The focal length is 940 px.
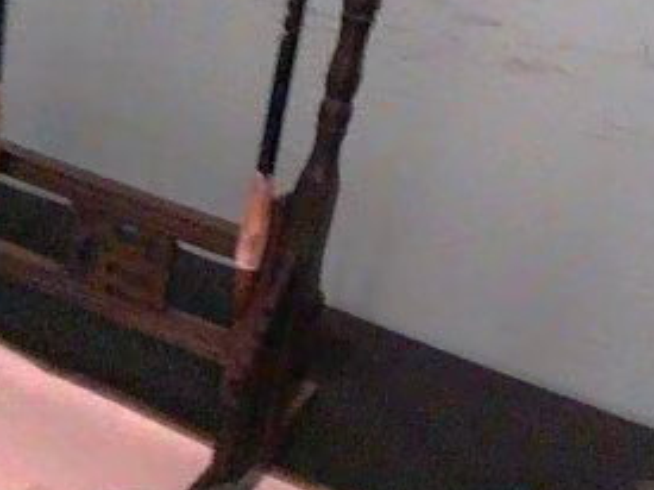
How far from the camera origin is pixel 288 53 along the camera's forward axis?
1.051ft

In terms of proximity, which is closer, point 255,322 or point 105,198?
point 255,322

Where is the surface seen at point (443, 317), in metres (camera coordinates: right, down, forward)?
(0.066, 0.040, 0.525)

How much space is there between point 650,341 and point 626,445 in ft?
0.184

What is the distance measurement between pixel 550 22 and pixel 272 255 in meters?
0.197

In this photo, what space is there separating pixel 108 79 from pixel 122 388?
8.33 inches

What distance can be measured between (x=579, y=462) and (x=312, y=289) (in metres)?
0.171

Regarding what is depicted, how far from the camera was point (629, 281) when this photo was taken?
475 mm

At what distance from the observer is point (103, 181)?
15.08 inches

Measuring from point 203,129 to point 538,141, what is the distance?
196 millimetres

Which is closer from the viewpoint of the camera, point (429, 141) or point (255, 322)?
point (255, 322)

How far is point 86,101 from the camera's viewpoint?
0.577 metres

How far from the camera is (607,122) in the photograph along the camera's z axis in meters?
0.453

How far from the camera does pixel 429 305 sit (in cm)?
52.5

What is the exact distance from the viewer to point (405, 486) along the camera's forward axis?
1.354ft

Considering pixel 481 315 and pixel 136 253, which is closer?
pixel 136 253

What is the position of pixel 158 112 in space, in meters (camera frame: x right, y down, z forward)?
(-0.098, -0.078, 0.559)

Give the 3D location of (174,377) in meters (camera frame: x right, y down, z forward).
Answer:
(-0.071, 0.062, 0.451)

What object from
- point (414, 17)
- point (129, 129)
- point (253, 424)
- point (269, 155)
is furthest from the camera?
point (129, 129)

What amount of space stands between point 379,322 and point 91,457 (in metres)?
0.199

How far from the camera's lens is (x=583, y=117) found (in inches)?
18.00

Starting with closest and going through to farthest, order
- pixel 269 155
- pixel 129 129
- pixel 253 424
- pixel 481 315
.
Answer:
pixel 269 155 < pixel 253 424 < pixel 481 315 < pixel 129 129

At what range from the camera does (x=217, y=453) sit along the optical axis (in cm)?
35.6
